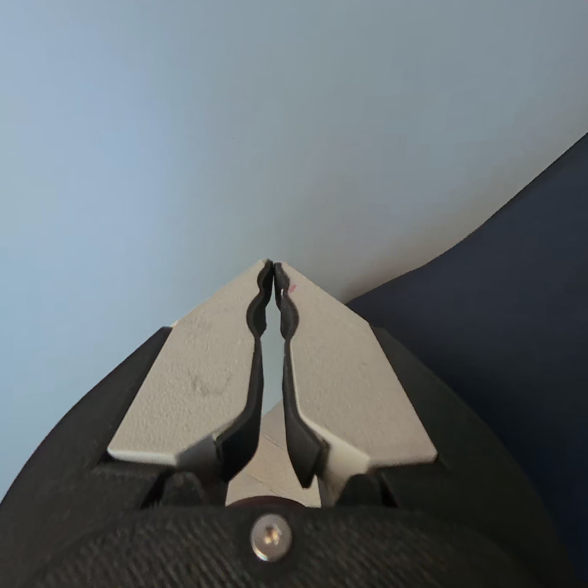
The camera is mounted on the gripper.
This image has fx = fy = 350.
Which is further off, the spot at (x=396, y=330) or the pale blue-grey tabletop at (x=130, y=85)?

spot at (x=396, y=330)

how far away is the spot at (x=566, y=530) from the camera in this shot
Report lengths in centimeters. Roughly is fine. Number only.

11

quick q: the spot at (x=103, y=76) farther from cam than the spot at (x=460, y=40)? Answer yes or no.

no

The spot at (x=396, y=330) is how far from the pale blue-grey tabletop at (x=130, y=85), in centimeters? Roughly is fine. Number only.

16

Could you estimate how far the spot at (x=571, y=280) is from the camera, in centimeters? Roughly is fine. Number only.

15

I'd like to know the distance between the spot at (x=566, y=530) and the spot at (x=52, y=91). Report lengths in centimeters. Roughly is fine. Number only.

23

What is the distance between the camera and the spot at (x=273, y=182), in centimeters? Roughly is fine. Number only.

16

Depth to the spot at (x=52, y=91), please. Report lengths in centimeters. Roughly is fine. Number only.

13

